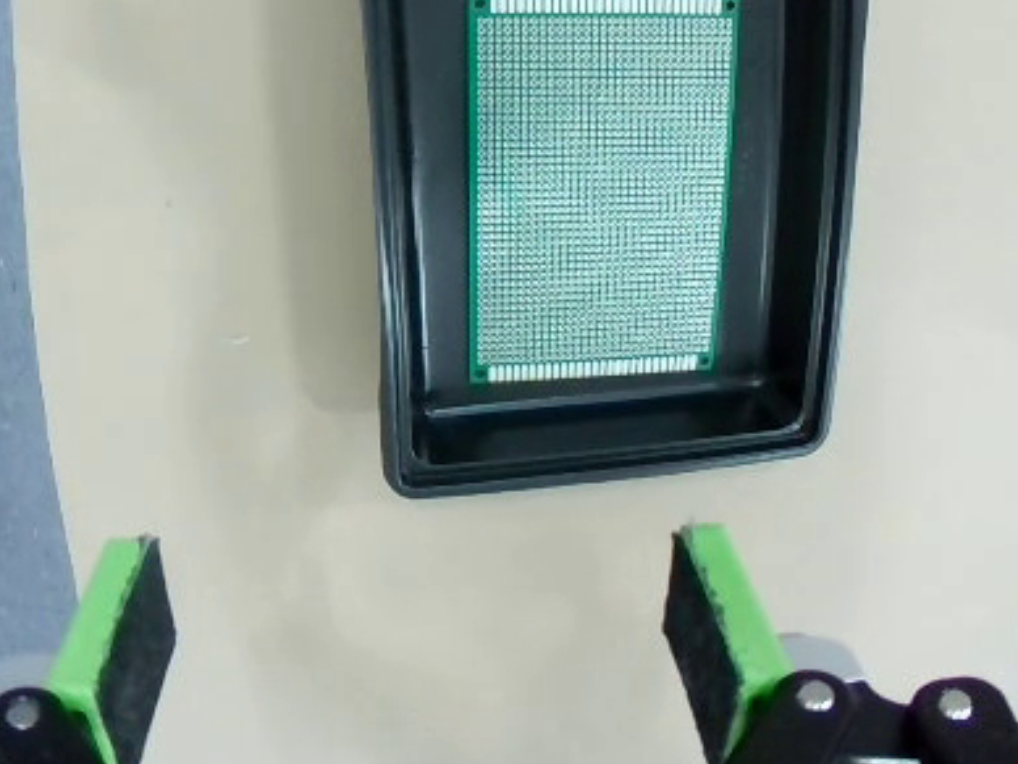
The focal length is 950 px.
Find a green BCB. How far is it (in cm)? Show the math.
Position in the image: (602, 185)
Opposite edges: (470, 187), (730, 187)
Size in the image = 730 - 470 = 260 px
Actual size ≈ 8.0 cm
Depth = focal length * actual size / size in the image = 950 * 8.0 / 260 = 29.2 cm
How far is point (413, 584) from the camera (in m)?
0.321
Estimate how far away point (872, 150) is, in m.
0.277
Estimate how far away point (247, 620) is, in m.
0.324
